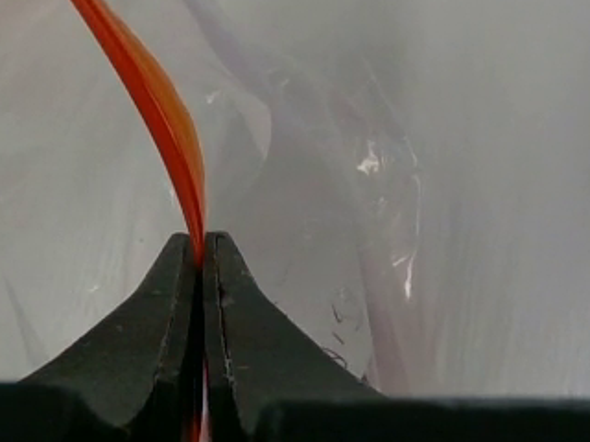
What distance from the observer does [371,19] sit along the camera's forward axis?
34.2cm

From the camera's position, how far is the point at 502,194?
0.319 meters

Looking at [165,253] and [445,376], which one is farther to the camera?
[445,376]

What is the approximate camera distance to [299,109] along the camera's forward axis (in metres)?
0.341

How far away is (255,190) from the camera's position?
32.5cm

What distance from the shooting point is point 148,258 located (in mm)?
350

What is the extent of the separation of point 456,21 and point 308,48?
0.070m

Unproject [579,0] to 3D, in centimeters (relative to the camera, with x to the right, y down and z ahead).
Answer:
(12.4, -9.6, 31.9)

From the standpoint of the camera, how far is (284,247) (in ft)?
1.067

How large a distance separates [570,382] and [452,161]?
10.0 centimetres

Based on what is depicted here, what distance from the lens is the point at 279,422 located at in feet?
0.119

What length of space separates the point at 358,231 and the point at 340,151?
0.037m

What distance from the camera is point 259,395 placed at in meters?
0.073

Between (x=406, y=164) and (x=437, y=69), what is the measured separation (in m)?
0.046

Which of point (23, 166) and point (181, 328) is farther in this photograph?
point (23, 166)

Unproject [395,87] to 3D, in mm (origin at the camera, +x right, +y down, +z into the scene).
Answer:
(46, -62, 336)

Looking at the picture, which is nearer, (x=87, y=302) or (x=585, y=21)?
(x=585, y=21)
